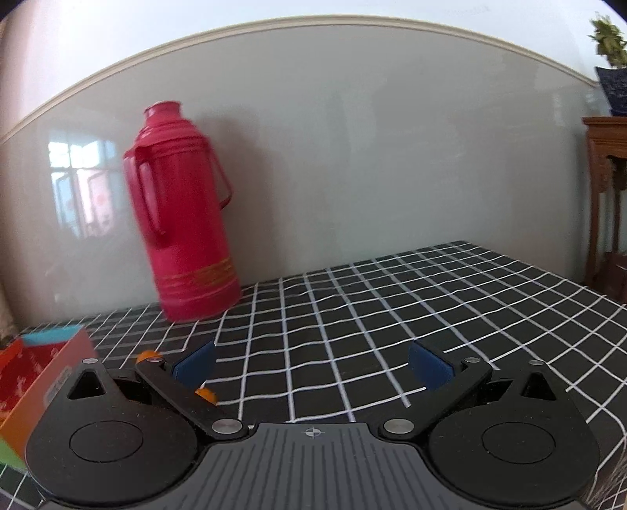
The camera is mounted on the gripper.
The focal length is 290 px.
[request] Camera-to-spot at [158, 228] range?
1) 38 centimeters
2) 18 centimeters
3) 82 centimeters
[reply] 1
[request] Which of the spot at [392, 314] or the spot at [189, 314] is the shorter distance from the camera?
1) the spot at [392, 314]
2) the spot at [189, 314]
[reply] 1
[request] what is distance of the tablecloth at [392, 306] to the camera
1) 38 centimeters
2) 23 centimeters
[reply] 1
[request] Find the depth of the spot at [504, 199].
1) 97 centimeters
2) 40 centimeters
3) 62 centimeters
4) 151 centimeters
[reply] 3
